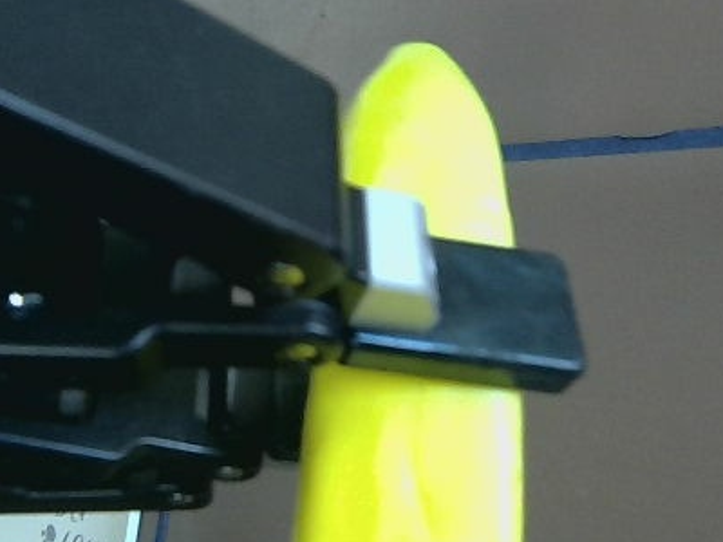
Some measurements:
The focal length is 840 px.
What depth does the camera see point 707,121 at?

40.0 cm.

What depth does the camera see point 69,74 at?

9.1 cm.

What depth does the camera see point 284,420 at?

15.5 cm.

